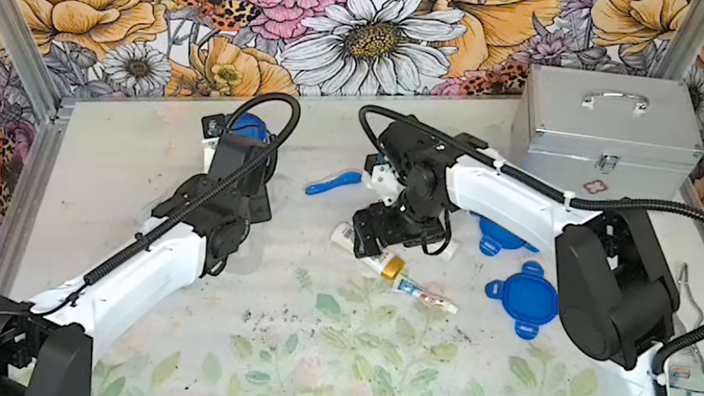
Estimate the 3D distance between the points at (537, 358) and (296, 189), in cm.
46.2
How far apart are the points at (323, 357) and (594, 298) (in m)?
0.461
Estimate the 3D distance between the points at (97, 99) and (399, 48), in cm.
60.1
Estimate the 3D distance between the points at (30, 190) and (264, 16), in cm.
52.1
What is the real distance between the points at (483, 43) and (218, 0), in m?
0.486
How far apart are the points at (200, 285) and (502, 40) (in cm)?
68.9
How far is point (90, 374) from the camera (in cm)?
47.2
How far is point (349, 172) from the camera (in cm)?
111.9
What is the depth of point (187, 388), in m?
0.884
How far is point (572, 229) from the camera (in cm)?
57.7
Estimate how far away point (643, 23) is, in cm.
115.1
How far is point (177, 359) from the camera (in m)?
0.908
